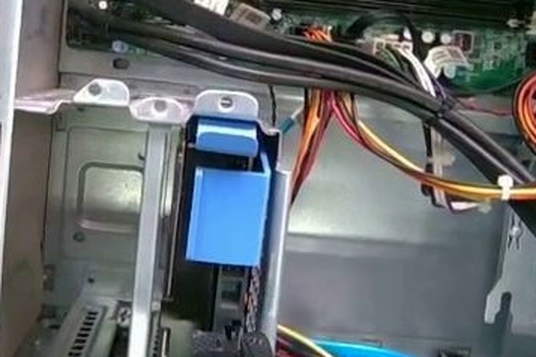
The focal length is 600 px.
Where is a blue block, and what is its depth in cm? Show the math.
Position in the image: (230, 198)
Opposite edges: (223, 264), (233, 172)
Apparent span = √((233 − 223)² + (264 − 172)²) = 93 px
Actual span ≈ 2.6 cm
Depth = focal length × actual span / apparent span = 600 × 2.6 / 93 = 16.8 cm
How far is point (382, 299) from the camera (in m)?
0.327
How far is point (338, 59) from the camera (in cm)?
23.8
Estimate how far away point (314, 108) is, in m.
0.246
